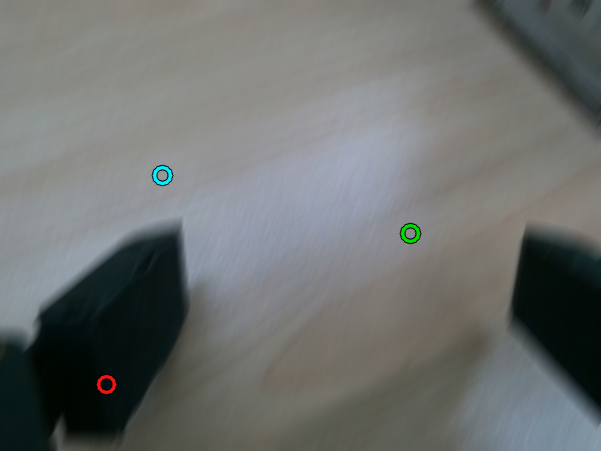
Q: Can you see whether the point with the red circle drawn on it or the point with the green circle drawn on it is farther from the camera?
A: the point with the green circle drawn on it
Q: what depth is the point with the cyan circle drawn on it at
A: 12.0 cm
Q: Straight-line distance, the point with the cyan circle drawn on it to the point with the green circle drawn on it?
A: 7.5 cm
